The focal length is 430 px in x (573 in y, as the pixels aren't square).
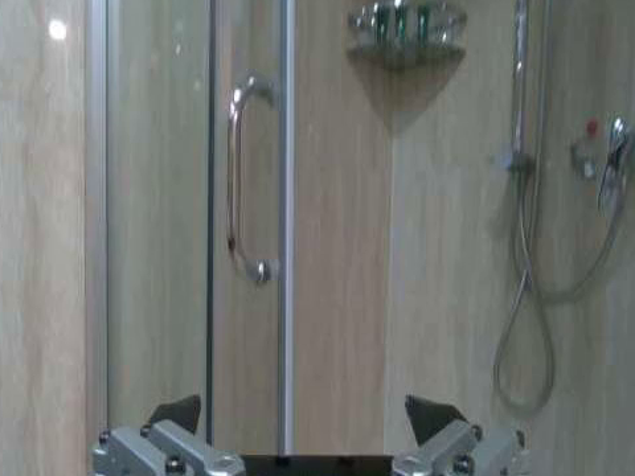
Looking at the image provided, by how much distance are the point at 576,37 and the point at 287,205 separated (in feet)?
2.81

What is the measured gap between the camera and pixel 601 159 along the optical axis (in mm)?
901

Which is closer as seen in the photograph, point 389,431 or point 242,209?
point 242,209

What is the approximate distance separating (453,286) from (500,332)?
0.15 meters

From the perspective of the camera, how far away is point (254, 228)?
0.44 metres

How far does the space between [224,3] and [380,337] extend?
3.186ft

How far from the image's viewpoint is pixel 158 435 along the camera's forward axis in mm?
146

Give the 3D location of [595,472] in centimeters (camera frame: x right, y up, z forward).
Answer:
(58.4, -37.2, 93.3)

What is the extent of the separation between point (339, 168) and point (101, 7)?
2.085ft

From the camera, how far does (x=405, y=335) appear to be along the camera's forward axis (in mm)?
1264

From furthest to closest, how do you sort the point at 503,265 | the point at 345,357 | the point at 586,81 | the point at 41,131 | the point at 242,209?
the point at 345,357 → the point at 503,265 → the point at 586,81 → the point at 41,131 → the point at 242,209

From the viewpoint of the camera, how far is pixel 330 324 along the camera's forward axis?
115.8cm

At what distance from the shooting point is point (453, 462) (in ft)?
0.47

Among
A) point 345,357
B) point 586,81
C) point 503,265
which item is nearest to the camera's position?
point 586,81

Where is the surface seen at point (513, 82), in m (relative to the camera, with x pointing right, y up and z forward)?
(0.458, 0.273, 1.061)

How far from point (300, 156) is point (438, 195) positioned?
410 mm

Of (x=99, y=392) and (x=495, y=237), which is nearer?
(x=99, y=392)

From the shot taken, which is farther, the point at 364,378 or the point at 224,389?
the point at 364,378

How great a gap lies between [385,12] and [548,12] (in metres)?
0.38

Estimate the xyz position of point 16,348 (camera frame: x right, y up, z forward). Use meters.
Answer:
(-0.498, -0.136, 0.661)

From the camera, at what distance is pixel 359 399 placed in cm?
124.2

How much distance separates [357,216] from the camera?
1216 mm

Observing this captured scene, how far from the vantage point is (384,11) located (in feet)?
3.85
